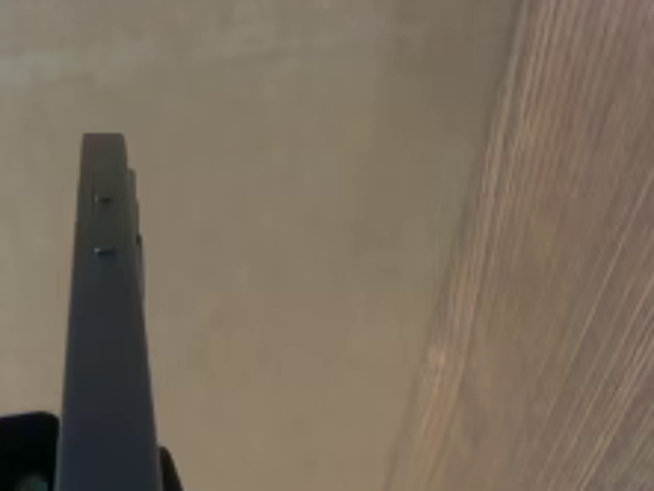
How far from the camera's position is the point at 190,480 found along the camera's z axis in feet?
2.303

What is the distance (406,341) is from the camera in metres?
0.668

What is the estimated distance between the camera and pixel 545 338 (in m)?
0.530

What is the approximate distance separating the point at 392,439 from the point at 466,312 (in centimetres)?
17.9

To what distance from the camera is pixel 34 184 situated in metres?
0.476

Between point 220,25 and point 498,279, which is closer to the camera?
point 220,25

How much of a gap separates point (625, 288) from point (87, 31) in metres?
0.266

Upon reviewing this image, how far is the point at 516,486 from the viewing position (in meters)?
0.586

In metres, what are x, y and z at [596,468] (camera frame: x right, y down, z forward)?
(0.132, 0.113, 0.503)

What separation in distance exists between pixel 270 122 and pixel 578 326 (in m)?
0.182

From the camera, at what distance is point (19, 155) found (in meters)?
0.460

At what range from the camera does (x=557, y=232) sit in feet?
1.649

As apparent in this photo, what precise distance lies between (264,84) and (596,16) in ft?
0.488

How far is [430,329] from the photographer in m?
0.664

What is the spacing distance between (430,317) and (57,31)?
0.331 m

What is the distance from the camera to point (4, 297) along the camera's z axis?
518mm

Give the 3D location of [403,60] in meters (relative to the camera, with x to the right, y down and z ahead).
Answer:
(0.035, -0.091, 0.506)

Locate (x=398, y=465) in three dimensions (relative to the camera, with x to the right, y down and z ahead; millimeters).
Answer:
(54, 172, 759)

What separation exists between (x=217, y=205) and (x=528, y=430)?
215 millimetres
